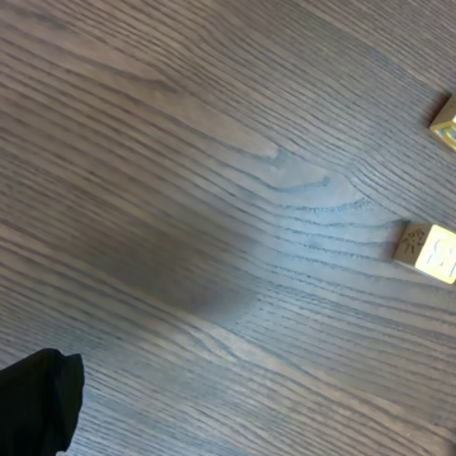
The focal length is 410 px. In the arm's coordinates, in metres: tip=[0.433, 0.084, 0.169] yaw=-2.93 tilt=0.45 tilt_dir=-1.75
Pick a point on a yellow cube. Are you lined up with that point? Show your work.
Yellow cube: at (433, 248)
Where the gripper would land: (219, 268)
Error right in the image ≈ 0.133 m
Error up in the image ≈ 0.016 m
Image right, in the arm's axes = (cos(yaw), sin(yaw)) = (cos(-2.93), sin(-2.93)) = (-0.978, -0.210)
Image up, in the arm's axes = (-sin(yaw), cos(yaw)) = (0.210, -0.978)
Move = error right · image right + error up · image up = 0.133 · (-0.978, -0.210) + 0.016 · (0.210, -0.978) = (-0.127, -0.044) m
New position = tip + move = (0.433, 0.084) + (-0.127, -0.044) = (0.306, 0.040) m
Length of the move = √((-0.127)² + (-0.044)²) = 0.134 m
Lined up (within 0.02 m)? 0.134 ≥ 0.02, so no
